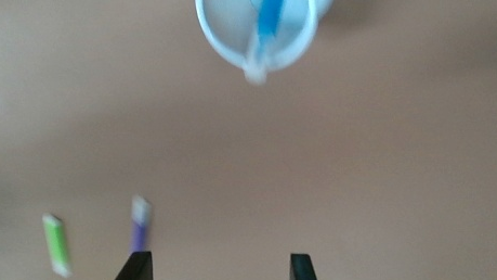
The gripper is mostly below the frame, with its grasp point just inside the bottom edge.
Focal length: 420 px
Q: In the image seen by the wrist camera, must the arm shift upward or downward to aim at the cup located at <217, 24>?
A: Up.
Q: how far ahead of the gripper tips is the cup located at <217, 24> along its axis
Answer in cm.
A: 17.7 centimeters.
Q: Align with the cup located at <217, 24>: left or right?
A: Left.
